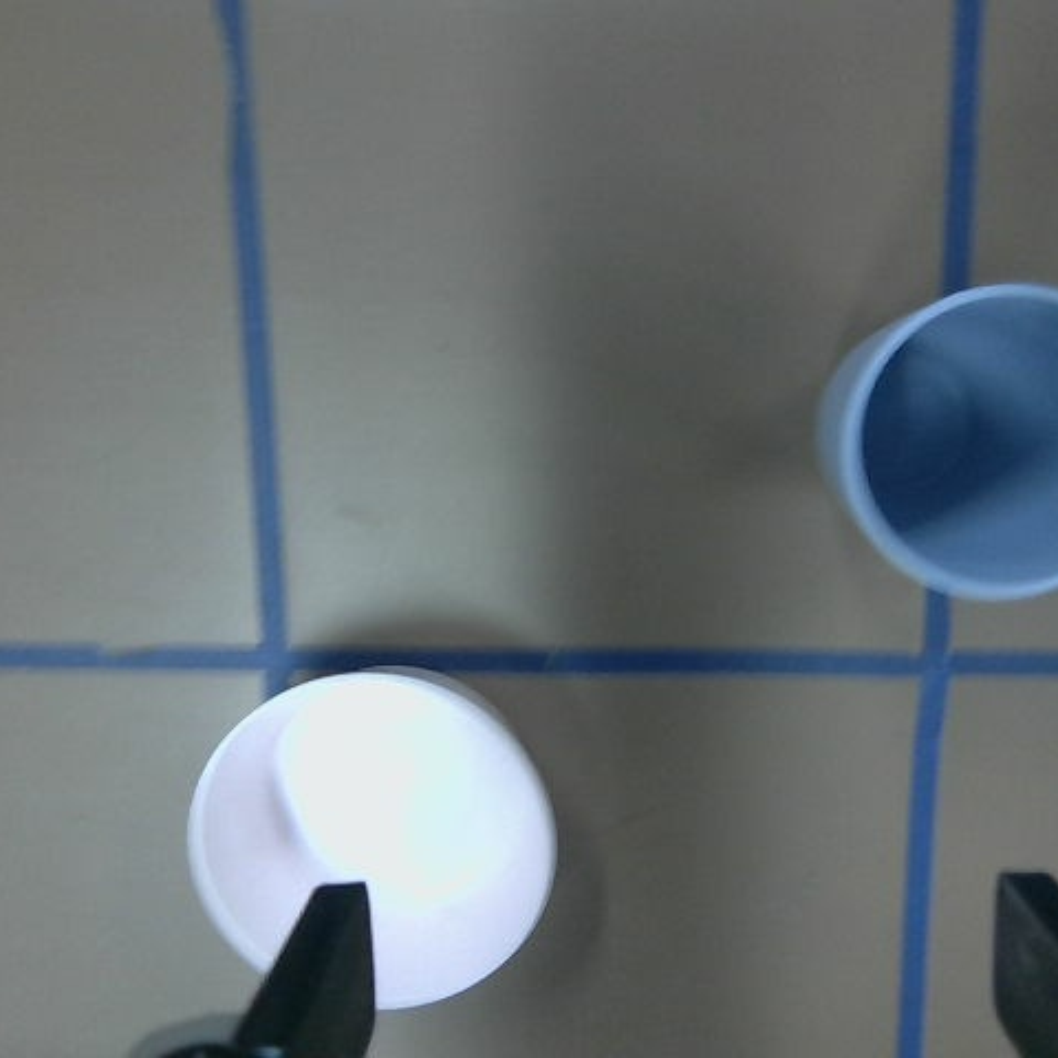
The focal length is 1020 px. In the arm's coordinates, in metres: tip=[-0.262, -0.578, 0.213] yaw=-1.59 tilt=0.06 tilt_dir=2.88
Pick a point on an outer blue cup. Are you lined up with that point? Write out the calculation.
Outer blue cup: pixel (995, 428)
Spot straight below the gripper: (640, 596)
Error right in the image ≈ 0.118 m
Error up in the image ≈ 0.059 m
Image right, in the arm's axes = (cos(yaw), sin(yaw)) = (cos(-1.59), sin(-1.59)) = (-0.019, -1.000)
Image up, in the arm's axes = (-sin(yaw), cos(yaw)) = (1.000, -0.019)
Move = error right * image right + error up * image up = 0.118 * (-0.019, -1.000) + 0.059 * (1.000, -0.019) = (0.057, -0.119) m
Goal = tip + move = (-0.262, -0.578) + (0.057, -0.119) = (-0.205, -0.697) m
Distance to move = sqrt(0.057^2 + (-0.119)^2) = 0.132 m
Lined up (within 0.02 m)? 0.132 >= 0.02, so no
